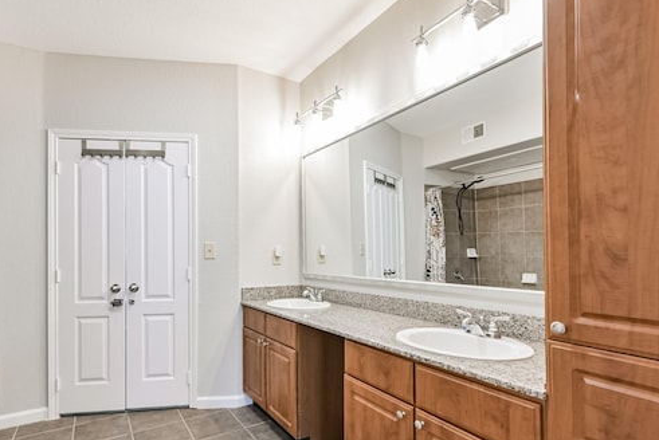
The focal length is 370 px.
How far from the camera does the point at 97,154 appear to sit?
272 cm

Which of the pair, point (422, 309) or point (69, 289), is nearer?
point (422, 309)

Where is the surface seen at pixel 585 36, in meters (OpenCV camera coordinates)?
(0.60, -0.43, 0.98)

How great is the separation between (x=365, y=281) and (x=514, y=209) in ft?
3.47

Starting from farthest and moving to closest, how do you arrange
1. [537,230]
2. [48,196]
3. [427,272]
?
[48,196] → [427,272] → [537,230]

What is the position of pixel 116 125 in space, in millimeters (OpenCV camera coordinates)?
(-1652, -723, 2781)

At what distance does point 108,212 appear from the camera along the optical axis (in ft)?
8.87

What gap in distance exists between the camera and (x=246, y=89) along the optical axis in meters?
3.11

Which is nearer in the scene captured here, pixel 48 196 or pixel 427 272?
pixel 427 272

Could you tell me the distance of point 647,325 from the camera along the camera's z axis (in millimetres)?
854

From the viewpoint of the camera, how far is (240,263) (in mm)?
2960

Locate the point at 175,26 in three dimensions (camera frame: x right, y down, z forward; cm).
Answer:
(-105, -130, 252)

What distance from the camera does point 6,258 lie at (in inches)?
95.8

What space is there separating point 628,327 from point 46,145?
11.0 feet

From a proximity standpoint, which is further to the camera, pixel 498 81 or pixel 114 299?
pixel 114 299

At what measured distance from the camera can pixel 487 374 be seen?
3.75 feet

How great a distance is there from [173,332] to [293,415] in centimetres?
122

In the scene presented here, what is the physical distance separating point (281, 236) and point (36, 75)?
2.18 m

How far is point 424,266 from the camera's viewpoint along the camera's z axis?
2.09 meters

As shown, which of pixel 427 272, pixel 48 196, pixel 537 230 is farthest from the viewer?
pixel 48 196

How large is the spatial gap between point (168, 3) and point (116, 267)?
6.06 ft

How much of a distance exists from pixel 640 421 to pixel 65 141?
11.1 ft

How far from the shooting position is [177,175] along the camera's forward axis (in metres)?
2.89
